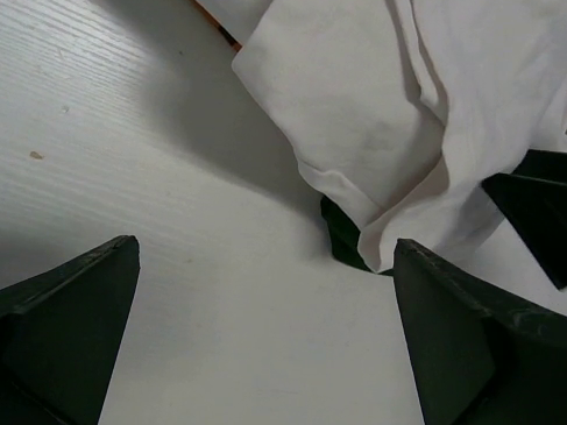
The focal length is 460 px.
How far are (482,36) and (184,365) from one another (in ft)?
0.895

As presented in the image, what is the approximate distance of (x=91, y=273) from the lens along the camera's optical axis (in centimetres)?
11.4

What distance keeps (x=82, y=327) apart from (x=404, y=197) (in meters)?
0.202

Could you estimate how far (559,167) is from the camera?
13.44 inches

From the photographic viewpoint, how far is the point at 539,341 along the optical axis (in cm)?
6.7

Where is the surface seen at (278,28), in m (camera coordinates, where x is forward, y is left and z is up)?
(0.186, 0.002, 0.076)

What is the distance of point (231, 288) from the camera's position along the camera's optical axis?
320 millimetres

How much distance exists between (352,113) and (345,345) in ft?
0.759

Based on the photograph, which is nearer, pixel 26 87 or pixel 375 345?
pixel 26 87

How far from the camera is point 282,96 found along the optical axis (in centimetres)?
19.8

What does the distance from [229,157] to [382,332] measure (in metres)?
0.212

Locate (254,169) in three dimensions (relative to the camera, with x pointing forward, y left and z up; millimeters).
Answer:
(312, 20, 29)

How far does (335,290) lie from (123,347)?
164 mm

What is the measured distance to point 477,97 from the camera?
240 mm

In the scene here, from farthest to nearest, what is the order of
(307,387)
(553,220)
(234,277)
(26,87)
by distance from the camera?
(307,387), (234,277), (553,220), (26,87)

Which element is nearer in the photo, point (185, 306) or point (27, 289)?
point (27, 289)

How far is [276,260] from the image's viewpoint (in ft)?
1.098

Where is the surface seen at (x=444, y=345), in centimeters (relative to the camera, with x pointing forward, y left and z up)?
(10.4, -3.6, -3.0)

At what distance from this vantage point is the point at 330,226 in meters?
0.341

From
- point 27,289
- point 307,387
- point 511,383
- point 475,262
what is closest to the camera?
point 511,383

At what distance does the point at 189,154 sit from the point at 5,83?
10.6cm

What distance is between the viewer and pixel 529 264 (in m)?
0.502

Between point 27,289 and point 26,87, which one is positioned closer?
point 27,289
